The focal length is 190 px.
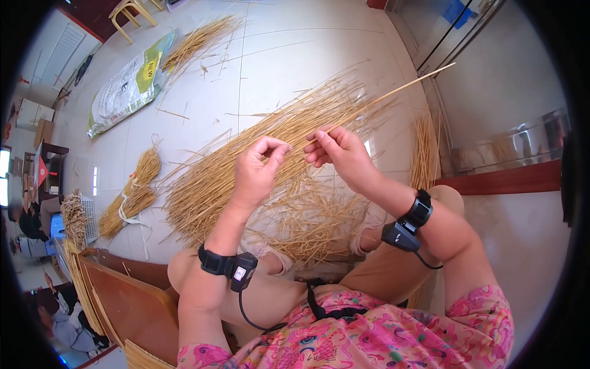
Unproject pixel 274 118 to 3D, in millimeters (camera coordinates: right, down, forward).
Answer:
(-54, -243, 731)

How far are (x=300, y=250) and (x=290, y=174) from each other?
284 millimetres

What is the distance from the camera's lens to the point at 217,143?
74.8 centimetres

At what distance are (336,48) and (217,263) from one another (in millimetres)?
985

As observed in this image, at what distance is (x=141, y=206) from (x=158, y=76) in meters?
0.707

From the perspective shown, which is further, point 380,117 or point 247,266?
point 380,117

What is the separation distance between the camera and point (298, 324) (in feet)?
1.027

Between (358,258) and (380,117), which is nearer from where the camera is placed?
(358,258)

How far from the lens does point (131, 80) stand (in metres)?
0.736

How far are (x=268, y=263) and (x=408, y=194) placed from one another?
1.514ft

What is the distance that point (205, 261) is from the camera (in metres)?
0.260

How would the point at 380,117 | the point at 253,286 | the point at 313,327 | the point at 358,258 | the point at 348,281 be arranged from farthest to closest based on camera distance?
1. the point at 380,117
2. the point at 358,258
3. the point at 348,281
4. the point at 253,286
5. the point at 313,327

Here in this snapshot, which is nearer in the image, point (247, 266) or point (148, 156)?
point (247, 266)

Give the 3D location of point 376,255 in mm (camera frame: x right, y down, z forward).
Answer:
(207, 178, 384)

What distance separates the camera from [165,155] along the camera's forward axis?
30.73 inches

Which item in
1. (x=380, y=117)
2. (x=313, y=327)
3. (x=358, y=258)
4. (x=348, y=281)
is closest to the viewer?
(x=313, y=327)

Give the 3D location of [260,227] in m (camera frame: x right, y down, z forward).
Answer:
(-0.104, 0.182, 0.695)

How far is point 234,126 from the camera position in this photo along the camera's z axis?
2.466 ft

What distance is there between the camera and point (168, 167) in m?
0.766

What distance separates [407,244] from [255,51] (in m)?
0.986

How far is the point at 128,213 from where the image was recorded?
0.715 metres

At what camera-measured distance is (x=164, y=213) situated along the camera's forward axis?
2.461ft

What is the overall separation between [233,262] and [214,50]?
105.1cm
